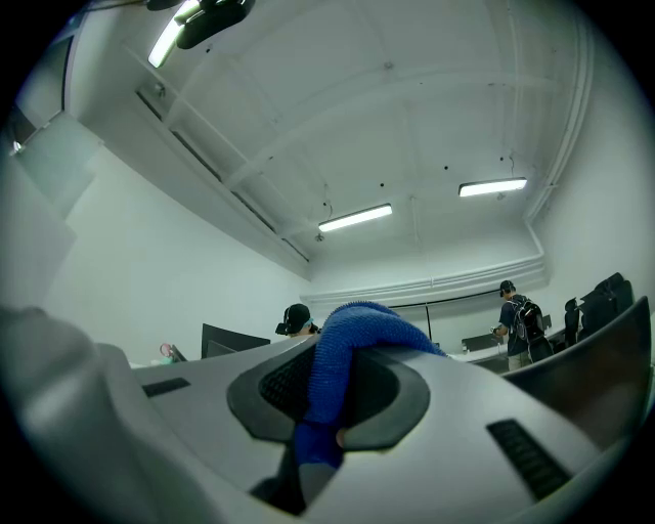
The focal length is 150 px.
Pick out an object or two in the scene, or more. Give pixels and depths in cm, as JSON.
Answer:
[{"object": "cloth", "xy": [353, 339], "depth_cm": 8.5}]

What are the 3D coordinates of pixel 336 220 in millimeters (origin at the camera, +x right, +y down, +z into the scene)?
(59, -608, 2295)

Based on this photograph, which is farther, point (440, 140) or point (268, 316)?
point (268, 316)

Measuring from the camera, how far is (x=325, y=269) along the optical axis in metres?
3.83

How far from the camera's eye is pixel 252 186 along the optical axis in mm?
2495

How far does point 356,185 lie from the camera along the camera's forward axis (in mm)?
2392

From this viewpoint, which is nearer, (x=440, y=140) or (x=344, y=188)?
(x=440, y=140)

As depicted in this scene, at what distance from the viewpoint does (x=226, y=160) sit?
2009mm

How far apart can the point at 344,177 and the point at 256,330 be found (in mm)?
2784

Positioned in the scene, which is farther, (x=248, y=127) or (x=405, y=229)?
(x=405, y=229)

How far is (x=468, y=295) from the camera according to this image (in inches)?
93.91

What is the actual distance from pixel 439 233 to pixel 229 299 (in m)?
3.92

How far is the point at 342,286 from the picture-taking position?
11.271 ft

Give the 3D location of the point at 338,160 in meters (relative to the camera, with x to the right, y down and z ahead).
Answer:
(0.086, -1.472, 2.032)

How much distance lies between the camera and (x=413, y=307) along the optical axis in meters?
2.87

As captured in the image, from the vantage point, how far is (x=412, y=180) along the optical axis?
2173mm

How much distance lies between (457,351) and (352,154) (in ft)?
12.33

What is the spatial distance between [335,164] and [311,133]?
0.56 m
